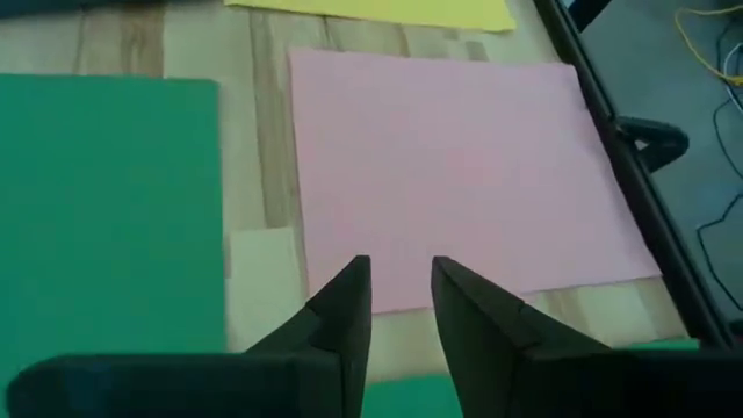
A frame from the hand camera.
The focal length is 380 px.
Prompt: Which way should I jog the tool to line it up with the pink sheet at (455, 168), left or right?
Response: That's right.

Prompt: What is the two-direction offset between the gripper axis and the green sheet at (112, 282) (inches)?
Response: Move the gripper 6.6 in to the left and 2.6 in down.

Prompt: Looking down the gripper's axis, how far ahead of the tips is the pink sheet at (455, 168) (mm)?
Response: Estimated 221 mm.

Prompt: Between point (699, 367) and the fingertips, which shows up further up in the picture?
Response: In the picture, the fingertips appear further up.

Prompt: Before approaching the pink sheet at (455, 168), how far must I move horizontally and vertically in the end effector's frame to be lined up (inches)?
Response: The alignment correction needed for the pink sheet at (455, 168) in the end effector's frame is 2.5 in to the right and 1.0 in down.

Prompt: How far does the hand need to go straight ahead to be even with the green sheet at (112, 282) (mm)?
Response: I'd say 102 mm.

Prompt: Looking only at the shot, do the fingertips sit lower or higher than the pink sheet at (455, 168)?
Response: The fingertips are lower in the shot.

